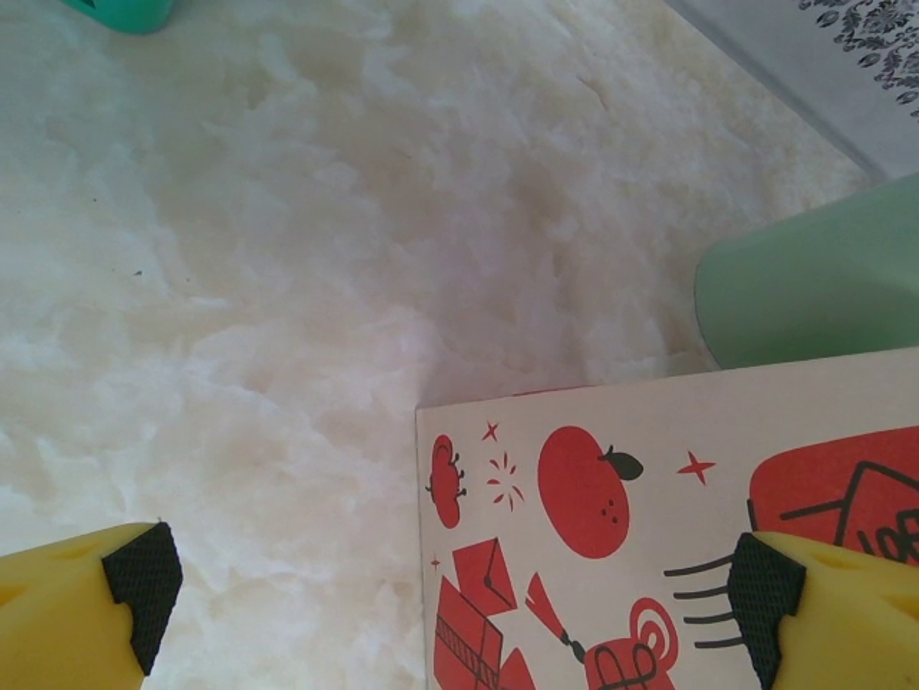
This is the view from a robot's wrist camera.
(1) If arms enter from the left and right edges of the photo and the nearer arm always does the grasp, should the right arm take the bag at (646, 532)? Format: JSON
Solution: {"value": "yes"}
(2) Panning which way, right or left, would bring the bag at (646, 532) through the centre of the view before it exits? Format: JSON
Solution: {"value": "right"}
